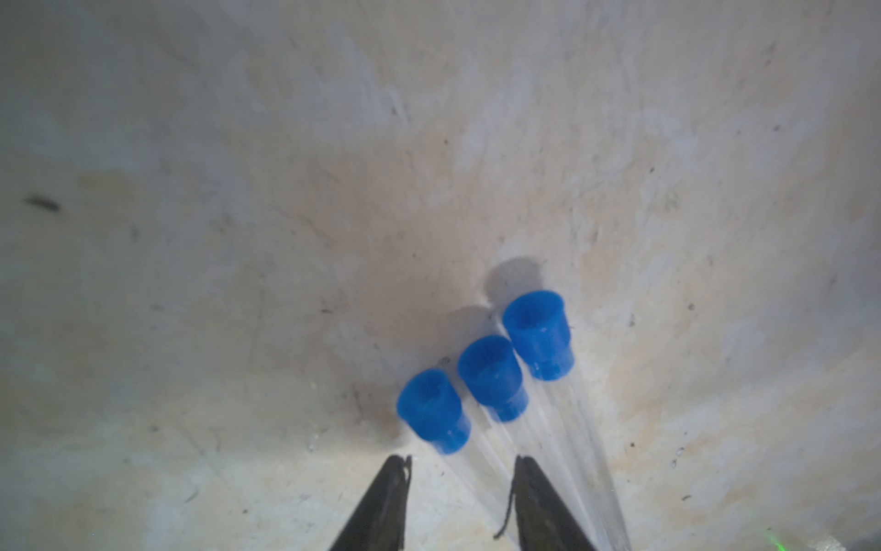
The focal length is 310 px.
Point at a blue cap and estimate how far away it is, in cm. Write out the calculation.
Position in the image: (429, 404)
Edge pixels: (409, 381), (467, 441)
Size in pixels = √((467 − 409)² + (441 − 381)²) = 83 px
Physical size ≈ 2.3 cm
Depth = focal length × physical size / size in pixels = 310 × 2.3 / 83 = 8.6 cm
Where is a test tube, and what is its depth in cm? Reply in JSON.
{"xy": [533, 320], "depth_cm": 7.7}
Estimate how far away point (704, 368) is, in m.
0.110
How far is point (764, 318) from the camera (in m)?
0.105
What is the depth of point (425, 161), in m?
0.067
